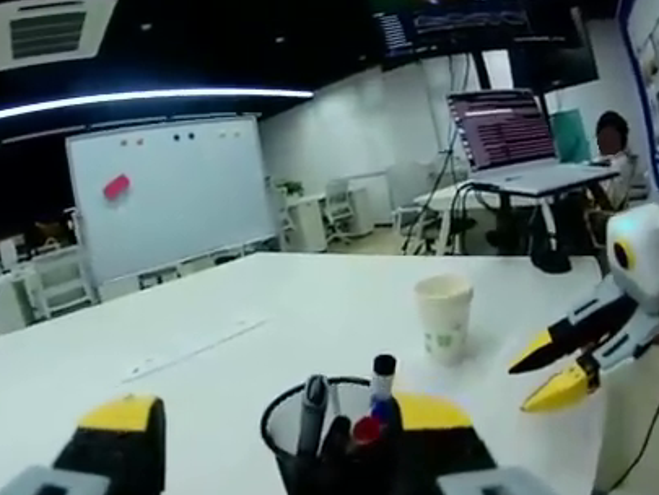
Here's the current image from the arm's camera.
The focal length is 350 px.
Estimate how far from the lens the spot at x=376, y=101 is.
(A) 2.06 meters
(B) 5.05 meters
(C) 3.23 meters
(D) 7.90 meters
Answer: B
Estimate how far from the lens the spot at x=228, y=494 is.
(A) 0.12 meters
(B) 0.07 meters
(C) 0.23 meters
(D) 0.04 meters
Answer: C
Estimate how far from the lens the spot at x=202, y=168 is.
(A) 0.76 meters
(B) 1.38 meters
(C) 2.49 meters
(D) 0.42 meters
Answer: B
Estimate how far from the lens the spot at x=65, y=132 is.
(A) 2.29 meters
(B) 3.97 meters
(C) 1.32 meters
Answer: B
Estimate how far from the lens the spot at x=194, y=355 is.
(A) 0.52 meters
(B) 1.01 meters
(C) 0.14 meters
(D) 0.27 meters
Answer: A
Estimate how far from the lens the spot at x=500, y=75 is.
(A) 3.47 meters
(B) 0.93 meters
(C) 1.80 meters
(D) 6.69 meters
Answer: A
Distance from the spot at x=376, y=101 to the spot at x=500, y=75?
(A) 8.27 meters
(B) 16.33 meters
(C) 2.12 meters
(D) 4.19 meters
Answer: C
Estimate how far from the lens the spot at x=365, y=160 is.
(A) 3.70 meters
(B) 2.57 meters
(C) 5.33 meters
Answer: C
